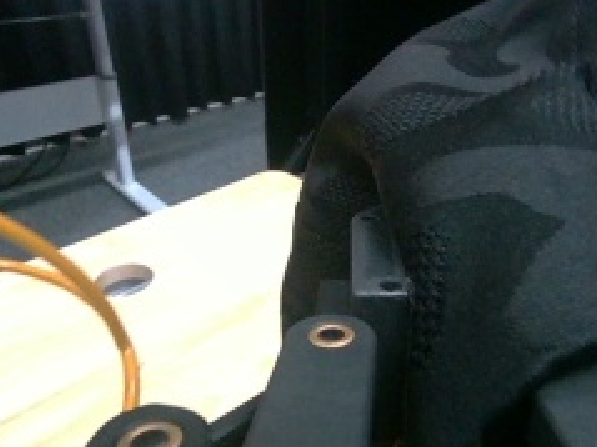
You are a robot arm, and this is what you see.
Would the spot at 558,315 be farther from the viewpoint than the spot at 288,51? No
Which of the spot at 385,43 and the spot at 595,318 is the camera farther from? The spot at 385,43
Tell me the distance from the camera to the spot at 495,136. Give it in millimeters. About 81 mm
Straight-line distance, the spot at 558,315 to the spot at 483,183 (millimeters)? About 22 mm
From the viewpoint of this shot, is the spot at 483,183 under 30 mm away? No
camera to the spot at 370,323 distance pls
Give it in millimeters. About 81 mm
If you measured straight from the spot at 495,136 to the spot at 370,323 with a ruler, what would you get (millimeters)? About 35 mm
